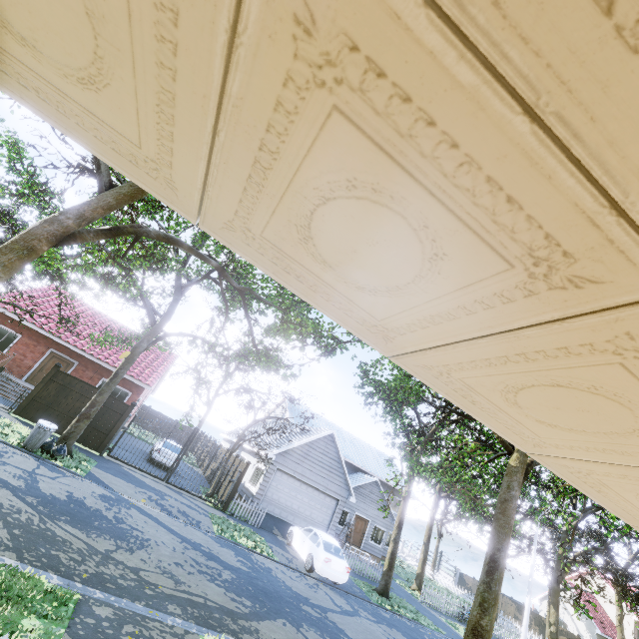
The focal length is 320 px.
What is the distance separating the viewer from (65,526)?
7461 mm

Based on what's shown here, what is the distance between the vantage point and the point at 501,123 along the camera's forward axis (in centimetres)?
54

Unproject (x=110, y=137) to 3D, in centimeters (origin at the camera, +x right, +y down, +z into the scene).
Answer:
(-68, -59, 103)

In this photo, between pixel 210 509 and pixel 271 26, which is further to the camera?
pixel 210 509

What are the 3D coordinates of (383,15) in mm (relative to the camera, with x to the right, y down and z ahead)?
(100, -470, 494)

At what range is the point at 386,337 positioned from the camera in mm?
1344

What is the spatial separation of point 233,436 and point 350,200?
1311 inches

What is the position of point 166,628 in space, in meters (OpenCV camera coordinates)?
(-2.78, 5.60, 5.79)

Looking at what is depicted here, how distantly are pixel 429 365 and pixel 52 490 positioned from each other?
1196 centimetres

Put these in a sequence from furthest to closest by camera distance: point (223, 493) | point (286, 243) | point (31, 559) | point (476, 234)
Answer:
point (223, 493) → point (31, 559) → point (286, 243) → point (476, 234)

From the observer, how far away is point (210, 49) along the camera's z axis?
66 cm

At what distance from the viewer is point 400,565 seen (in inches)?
1309

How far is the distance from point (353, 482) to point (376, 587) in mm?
10875

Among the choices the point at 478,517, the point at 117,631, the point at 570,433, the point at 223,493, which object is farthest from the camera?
the point at 223,493

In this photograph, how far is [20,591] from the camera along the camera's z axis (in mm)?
4805

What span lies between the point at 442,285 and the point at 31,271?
11747 mm

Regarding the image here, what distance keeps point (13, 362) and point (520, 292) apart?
1019 inches

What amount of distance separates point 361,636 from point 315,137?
46.4ft

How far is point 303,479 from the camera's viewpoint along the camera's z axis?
20.6m

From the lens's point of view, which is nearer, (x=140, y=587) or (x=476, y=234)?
(x=476, y=234)

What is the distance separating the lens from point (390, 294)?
3.54 ft

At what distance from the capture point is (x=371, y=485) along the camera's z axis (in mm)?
28000
